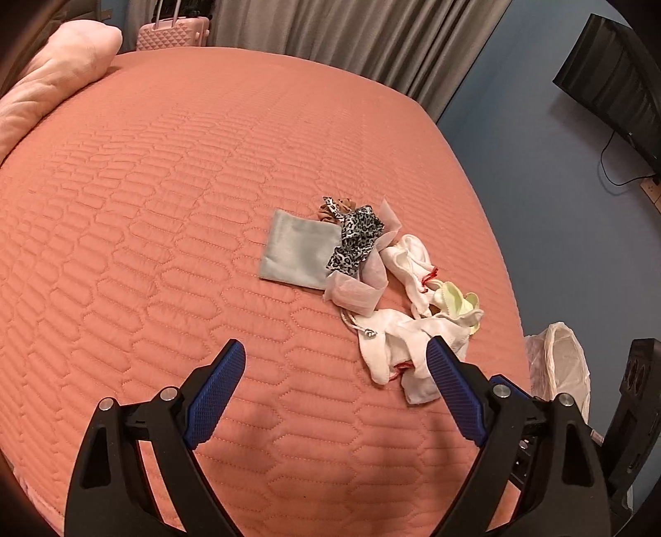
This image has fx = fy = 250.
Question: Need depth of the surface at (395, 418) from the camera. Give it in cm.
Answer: Roughly 18.9 cm.

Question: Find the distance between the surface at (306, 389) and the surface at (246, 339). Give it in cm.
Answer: Roughly 6.2 cm.

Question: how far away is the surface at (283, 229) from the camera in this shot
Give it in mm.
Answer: Roughly 242 mm.

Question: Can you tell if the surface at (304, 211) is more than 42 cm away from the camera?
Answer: No.

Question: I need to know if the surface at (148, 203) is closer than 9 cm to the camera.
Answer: No.

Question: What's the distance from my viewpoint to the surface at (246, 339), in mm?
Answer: Roughly 189 mm.

